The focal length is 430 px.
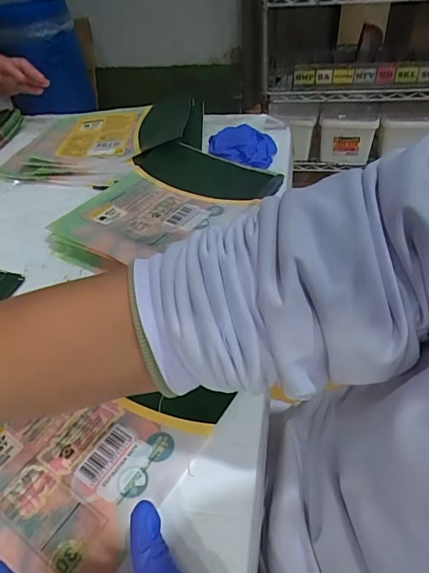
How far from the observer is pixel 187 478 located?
295mm

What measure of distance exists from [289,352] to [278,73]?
4.737 feet

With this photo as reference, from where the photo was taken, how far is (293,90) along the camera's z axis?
1351 mm

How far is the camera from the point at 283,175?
54.8 cm

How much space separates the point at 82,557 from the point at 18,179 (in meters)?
0.50

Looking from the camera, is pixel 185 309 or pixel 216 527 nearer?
pixel 185 309

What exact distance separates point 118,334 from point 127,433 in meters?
0.12

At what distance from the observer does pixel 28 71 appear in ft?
2.23

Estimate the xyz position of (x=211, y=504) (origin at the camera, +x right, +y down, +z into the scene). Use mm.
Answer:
(-2, 144, 282)

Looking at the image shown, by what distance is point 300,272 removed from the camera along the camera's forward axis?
20.0 centimetres

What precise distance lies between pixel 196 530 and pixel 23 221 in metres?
0.43

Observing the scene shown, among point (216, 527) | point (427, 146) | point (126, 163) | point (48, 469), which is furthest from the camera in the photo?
point (126, 163)

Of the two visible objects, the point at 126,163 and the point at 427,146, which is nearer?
the point at 427,146

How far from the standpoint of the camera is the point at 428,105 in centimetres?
139.5

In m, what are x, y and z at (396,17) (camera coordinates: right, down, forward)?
(0.578, -0.853, 1.352)

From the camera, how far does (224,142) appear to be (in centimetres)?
59.1

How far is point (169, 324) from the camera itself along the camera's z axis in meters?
0.23

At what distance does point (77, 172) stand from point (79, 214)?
0.12 meters

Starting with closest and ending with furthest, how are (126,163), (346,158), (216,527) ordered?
(216,527) < (126,163) < (346,158)

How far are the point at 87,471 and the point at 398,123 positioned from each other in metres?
1.47

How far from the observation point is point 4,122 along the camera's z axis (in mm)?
703

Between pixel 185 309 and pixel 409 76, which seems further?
pixel 409 76

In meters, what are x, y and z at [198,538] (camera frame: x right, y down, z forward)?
(-0.010, 0.158, 0.267)
